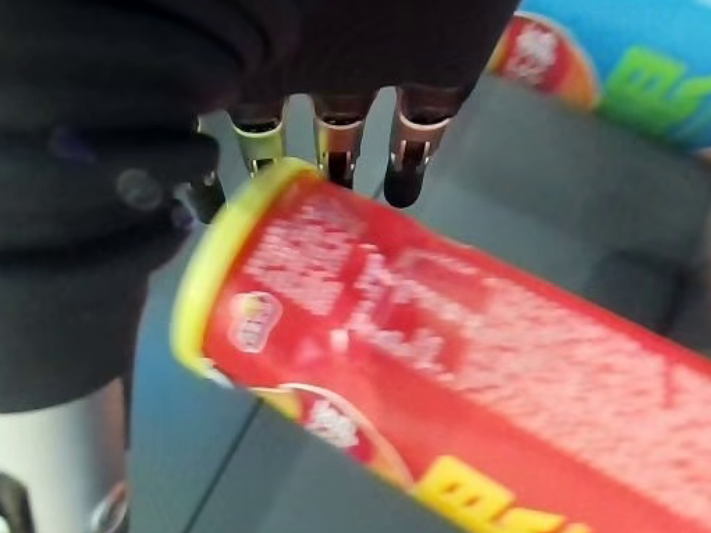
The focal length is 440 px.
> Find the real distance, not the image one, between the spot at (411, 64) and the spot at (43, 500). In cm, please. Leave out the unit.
9.0
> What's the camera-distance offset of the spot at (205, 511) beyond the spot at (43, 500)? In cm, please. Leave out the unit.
21.4
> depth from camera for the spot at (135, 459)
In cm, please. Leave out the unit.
27.9
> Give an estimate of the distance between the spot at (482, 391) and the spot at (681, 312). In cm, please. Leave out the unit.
28.2
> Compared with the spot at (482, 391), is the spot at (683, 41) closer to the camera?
No.
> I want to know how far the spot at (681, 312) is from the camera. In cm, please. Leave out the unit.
31.3
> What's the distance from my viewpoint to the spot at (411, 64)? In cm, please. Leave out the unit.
7.9
